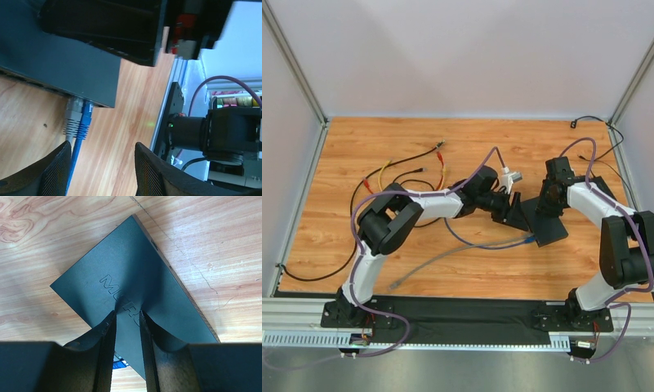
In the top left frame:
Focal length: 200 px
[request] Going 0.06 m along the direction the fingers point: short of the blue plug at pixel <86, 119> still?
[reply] No
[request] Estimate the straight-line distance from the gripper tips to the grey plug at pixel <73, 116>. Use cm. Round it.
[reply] Measured from the fingertips, the grey plug at pixel <73, 116> is 4 cm away.
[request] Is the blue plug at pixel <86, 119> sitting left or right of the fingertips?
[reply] To center on the blue plug at pixel <86, 119>, the arm must translate left.
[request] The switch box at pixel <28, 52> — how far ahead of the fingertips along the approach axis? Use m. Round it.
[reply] Along where the gripper points, the separation between its tips and the switch box at pixel <28, 52> is 0.03 m.
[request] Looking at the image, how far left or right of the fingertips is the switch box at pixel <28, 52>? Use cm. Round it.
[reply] To be in line with the switch box at pixel <28, 52>, the fingertips should slide 5 cm left.
